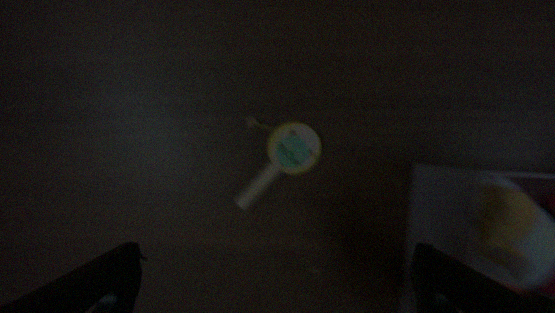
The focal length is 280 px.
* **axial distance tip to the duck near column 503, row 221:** 0.081m
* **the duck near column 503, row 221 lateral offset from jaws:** 0.154m right
